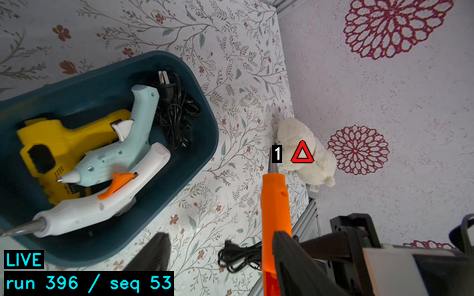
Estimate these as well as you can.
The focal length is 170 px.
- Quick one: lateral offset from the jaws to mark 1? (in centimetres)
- About 21.3 cm to the right.
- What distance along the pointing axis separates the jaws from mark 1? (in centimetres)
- Around 33.8 cm forward.
